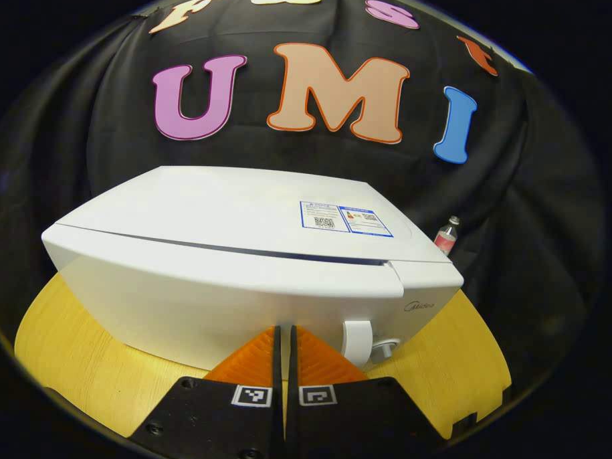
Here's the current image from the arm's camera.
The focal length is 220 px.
Prompt: Say the depth of the point at 386,244.
Response: 15.6 centimetres

Prompt: Say the depth of the control knob at 386,348.
Response: 15.7 centimetres

Prompt: Say the depth of the white door handle at 357,340.
Response: 12.0 centimetres

Prompt: Say the depth of the white microwave oven at 234,261.
Response: 11.6 centimetres

Prompt: Say the depth of the point at 419,303.
Response: 13.3 centimetres

Prompt: Say the depth of the point at 408,304.
Response: 13.0 centimetres

Prompt: Between the control knob at 386,348 and the white microwave oven at 234,261, what's the distance?
Response: 16.0 centimetres

Prompt: How far does the point at 156,195 lie from the point of view of this shot?
Response: 18.2 centimetres

